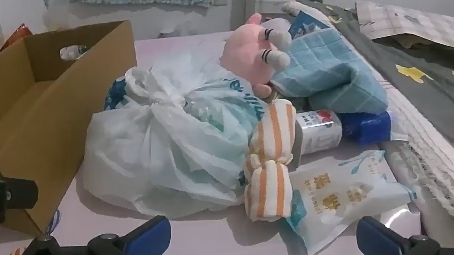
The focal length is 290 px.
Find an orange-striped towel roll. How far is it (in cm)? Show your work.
Position in the image: (268, 190)
Opposite edges: (247, 158), (291, 160)
Span in pixels = √((291 − 247)² + (160 − 158)²) = 44 px
Physical span ≈ 4.4 cm
Depth = focal length × physical span / span in pixels = 290 × 4.4 / 44 = 29.0 cm
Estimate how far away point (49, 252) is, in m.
0.07
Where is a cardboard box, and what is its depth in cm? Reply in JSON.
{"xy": [47, 98], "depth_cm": 25.3}
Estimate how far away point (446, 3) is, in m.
1.86
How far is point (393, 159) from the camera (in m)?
0.36
